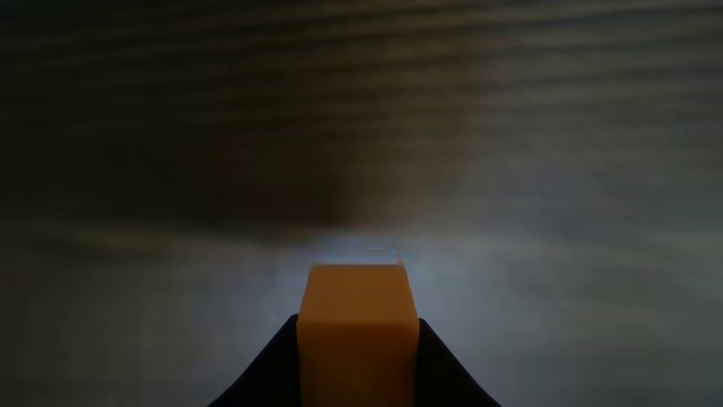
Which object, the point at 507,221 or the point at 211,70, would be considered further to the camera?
the point at 507,221

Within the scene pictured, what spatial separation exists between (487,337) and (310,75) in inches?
5.06

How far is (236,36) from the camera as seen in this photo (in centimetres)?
12.4

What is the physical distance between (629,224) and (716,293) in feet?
0.177

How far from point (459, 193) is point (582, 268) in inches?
2.45

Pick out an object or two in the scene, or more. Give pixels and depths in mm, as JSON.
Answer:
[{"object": "orange cube", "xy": [357, 328], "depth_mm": 79}]

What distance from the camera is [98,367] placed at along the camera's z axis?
6.10 inches

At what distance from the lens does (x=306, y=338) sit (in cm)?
7.8

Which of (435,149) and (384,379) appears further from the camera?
(435,149)

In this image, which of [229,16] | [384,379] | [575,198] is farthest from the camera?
[575,198]

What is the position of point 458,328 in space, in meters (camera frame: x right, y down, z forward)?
(0.044, 0.053, 0.155)

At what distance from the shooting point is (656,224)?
0.150 metres

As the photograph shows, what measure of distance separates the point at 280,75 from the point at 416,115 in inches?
1.99

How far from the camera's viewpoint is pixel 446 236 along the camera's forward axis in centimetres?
14.7

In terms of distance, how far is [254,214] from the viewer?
0.141 meters

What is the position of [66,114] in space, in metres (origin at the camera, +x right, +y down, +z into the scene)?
(-0.101, -0.032, 0.128)

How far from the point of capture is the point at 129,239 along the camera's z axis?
14.3cm

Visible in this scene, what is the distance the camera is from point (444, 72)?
130mm
